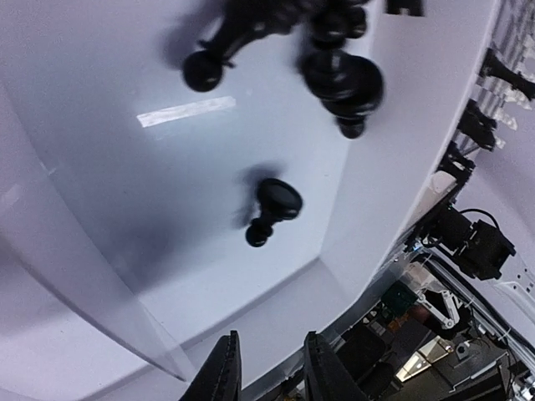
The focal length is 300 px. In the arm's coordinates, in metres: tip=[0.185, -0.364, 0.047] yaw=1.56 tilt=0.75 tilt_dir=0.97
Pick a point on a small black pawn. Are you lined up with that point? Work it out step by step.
Small black pawn: pixel (281, 202)
Where the gripper would land if lowered straight down: (212, 274)
Gap right in the image: about 0.027 m
Gap up in the image: about 0.032 m
Image right, in the arm's axes = (cos(yaw), sin(yaw)) = (cos(1.56), sin(1.56)) = (0.011, 1.000)
Image up, in the arm's axes = (-sin(yaw), cos(yaw)) = (-1.000, 0.011)
Move = gap right * image right + gap up * image up = 0.027 * (0.011, 1.000) + 0.032 * (-1.000, 0.011) = (-0.032, 0.027) m
New position = tip + move = (0.185, -0.364) + (-0.032, 0.027) = (0.153, -0.337) m
Length of the move = sqrt((-0.032)^2 + 0.027^2) = 0.042 m
Lined up (within 0.02 m)? 0.042 >= 0.02, so no
